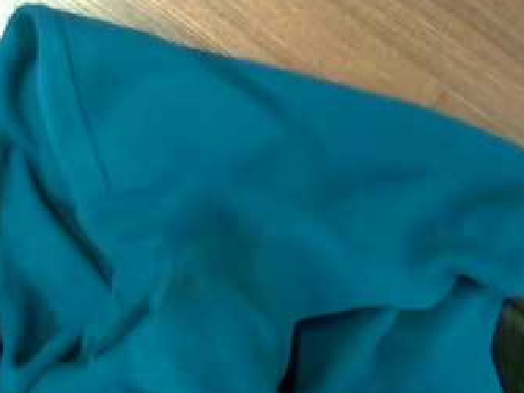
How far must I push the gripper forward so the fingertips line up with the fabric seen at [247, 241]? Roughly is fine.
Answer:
It's 167 mm.
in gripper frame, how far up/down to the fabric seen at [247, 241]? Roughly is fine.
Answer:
Shift 107 mm down.
